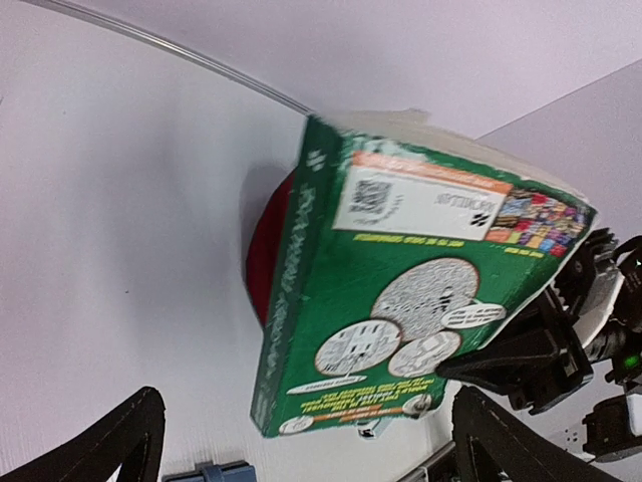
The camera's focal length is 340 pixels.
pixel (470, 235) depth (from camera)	13 cm
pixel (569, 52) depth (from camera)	55 cm
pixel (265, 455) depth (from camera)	35 cm
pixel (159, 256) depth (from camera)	35 cm
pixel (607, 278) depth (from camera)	14 cm
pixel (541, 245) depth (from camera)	14 cm
